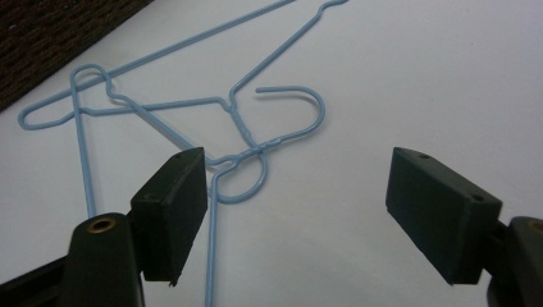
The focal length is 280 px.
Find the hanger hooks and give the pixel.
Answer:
(306,132)

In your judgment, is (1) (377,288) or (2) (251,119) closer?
(1) (377,288)

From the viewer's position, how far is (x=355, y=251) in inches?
6.50

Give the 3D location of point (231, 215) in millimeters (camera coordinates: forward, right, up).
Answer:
(190, -27, -43)

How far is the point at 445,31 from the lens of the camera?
247 millimetres

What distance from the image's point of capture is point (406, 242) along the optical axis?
0.535 ft

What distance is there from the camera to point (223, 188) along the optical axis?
0.664ft

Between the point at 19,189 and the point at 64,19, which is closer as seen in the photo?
the point at 19,189

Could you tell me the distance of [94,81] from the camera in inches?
11.51

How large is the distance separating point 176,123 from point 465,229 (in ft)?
0.734

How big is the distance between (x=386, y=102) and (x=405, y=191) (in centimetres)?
14.6

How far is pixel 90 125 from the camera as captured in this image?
26.1 centimetres

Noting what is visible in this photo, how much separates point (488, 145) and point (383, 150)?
6.8 centimetres

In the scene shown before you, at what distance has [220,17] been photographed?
318 mm

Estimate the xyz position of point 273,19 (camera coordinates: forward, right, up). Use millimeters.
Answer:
(298, 3, 143)

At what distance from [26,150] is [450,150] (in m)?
0.357

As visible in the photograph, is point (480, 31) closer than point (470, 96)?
No

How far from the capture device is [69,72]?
0.310m
